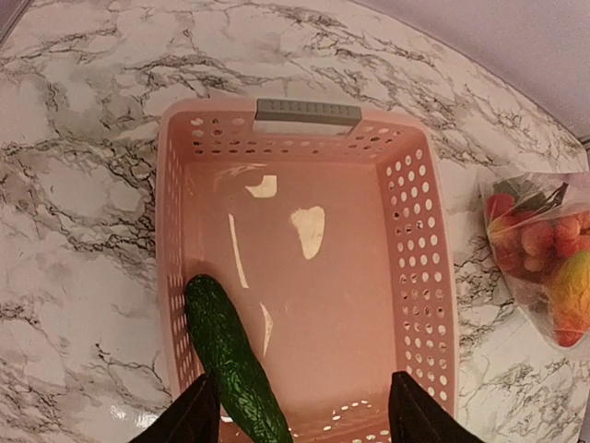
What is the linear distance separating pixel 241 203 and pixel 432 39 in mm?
404

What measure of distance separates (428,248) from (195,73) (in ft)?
0.92

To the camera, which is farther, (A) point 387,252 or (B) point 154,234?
(A) point 387,252

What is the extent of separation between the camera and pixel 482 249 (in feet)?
1.14

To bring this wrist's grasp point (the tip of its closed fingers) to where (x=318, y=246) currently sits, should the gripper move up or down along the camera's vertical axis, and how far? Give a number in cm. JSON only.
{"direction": "up", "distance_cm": 3.6}

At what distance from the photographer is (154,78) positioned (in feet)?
0.88

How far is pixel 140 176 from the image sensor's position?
25.0 cm

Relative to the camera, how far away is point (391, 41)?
1.211 ft

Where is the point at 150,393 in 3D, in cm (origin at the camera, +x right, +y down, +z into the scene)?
(-12.8, 14.1, 21.9)

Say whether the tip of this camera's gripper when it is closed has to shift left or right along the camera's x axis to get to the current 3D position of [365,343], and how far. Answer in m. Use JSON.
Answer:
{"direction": "right", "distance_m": 0.061}

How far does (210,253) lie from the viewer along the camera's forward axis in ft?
0.83

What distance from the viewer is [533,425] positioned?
0.34 meters

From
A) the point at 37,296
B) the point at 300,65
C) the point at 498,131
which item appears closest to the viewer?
the point at 37,296

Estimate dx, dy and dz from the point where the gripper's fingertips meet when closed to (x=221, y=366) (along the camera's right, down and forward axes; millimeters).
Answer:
(-58, 48, 113)

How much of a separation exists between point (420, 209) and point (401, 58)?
0.790 ft

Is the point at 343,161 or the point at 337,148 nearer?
the point at 337,148

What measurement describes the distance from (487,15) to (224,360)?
22.49 inches

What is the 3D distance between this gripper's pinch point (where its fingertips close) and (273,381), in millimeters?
175

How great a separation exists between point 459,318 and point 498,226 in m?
0.12

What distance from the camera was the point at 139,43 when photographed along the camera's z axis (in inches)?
10.56

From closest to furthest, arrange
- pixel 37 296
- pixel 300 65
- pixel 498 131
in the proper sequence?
pixel 37 296 → pixel 300 65 → pixel 498 131

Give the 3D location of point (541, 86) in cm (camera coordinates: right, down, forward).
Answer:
(48.2, -28.2, 44.9)

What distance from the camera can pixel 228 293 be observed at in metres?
0.25

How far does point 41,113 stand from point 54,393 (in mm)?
271

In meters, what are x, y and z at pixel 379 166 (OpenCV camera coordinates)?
(0.079, -0.061, 0.303)

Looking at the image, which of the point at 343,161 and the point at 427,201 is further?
the point at 343,161

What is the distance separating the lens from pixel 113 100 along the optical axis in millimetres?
252
